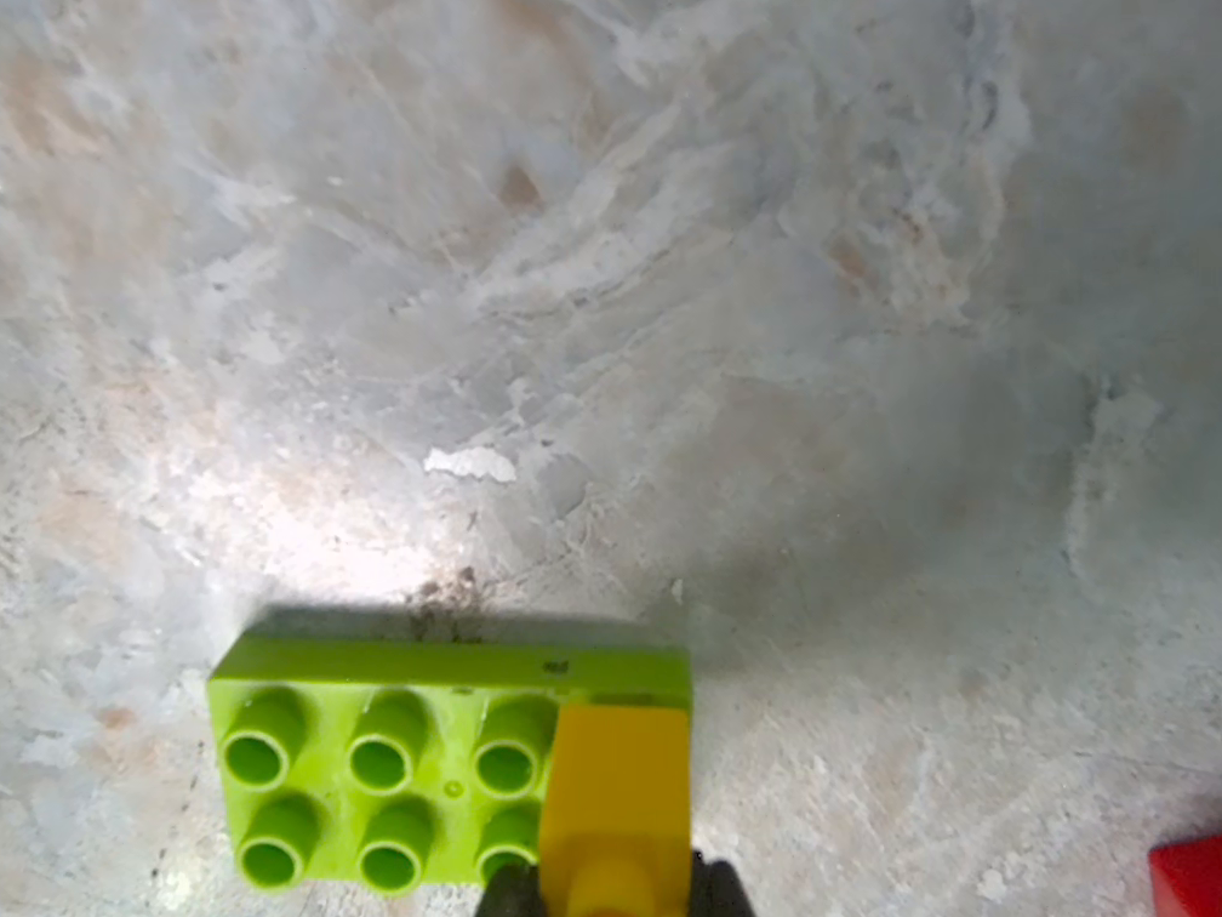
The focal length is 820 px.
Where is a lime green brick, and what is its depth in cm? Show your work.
Location: (380, 746)
Edge pixels: (443, 883), (451, 644)
Size in pixels = sqrt((451 - 443)^2 + (883 - 644)^2) = 239 px
True size: about 3.1 cm
Distance = focal length * true size / size in pixels = 820 * 3.1 / 239 = 10.6 cm
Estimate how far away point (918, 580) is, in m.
0.109
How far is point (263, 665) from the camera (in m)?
0.106
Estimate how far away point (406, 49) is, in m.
0.088
